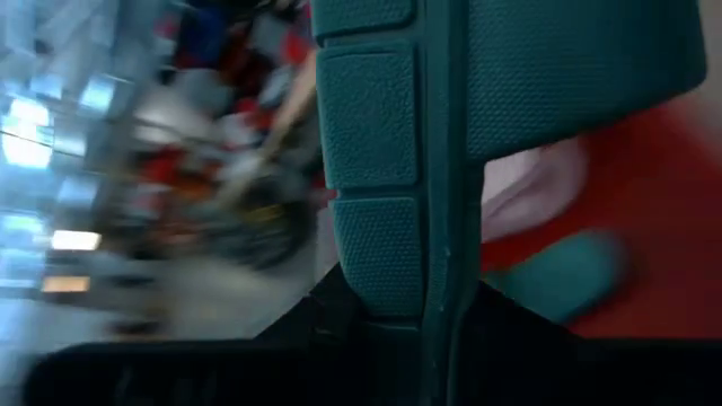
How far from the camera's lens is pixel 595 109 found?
0.206ft

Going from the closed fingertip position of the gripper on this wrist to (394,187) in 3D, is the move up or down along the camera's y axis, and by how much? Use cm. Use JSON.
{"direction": "up", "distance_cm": 2.3}

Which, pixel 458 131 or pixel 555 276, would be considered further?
pixel 555 276

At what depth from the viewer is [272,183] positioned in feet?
11.593

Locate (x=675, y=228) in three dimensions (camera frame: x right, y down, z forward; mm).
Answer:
(331, 23, 383)

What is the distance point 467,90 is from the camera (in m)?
0.066

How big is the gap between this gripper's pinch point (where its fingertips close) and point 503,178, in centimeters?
40.5

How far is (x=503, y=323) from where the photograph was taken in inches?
2.49

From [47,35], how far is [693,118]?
14.622 feet

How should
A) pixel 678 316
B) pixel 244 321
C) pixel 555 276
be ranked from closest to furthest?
pixel 678 316
pixel 555 276
pixel 244 321

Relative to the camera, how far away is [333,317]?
2.58 inches

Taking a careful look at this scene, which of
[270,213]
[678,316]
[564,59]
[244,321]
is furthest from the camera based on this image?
[244,321]

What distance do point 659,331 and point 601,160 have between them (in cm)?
21.4

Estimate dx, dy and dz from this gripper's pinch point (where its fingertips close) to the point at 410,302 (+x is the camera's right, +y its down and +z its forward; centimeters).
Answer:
(-0.1, 0.1, -3.5)

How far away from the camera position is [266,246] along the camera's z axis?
10.391ft

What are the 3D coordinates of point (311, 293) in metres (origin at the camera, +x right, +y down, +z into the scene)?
(-0.011, 0.018, 0.075)

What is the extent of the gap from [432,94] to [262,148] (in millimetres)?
2606

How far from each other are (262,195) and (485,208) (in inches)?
114.01

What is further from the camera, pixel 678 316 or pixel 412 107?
pixel 678 316

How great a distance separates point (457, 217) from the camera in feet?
0.228

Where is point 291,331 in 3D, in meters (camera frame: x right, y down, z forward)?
(-0.012, 0.021, 0.062)

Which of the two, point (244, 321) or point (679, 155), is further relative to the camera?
point (244, 321)

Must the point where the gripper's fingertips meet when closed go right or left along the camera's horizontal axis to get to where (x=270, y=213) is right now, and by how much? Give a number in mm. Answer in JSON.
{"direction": "left", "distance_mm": 754}

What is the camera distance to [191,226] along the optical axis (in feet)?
9.724

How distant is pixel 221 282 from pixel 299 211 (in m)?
1.779

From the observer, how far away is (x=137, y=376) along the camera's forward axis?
1.40 inches

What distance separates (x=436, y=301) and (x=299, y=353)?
0.142 feet
